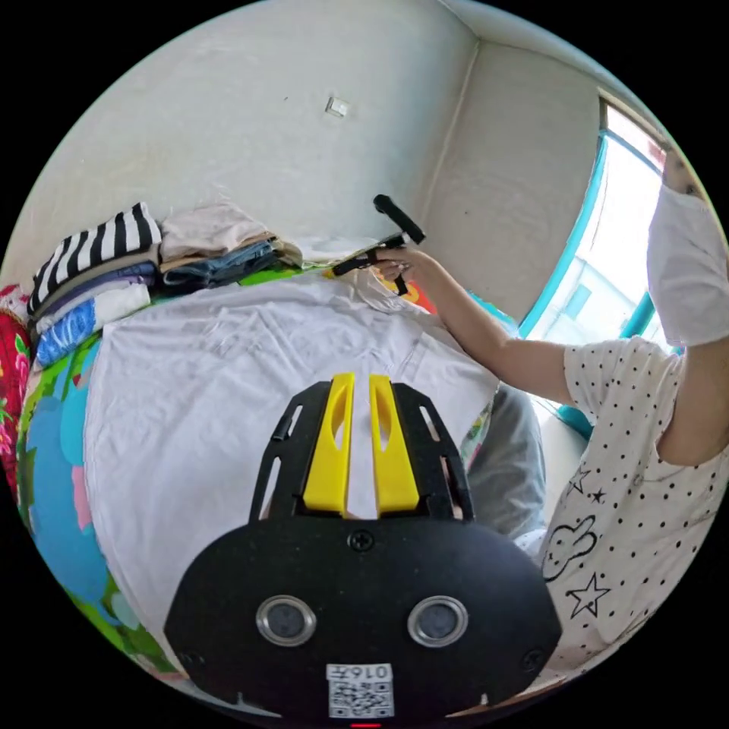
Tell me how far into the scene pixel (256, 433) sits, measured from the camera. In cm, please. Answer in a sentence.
I'd say 26.9 cm.
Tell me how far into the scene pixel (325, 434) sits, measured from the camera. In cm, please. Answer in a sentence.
I'd say 8.3 cm.
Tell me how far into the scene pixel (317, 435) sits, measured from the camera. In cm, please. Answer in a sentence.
I'd say 8.3 cm.
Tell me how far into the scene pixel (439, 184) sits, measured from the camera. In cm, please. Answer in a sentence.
I'd say 147.0 cm.
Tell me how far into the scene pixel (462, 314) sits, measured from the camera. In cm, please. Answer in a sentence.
I'd say 46.6 cm.
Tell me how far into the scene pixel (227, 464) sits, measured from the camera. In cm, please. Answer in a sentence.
I'd say 22.2 cm.
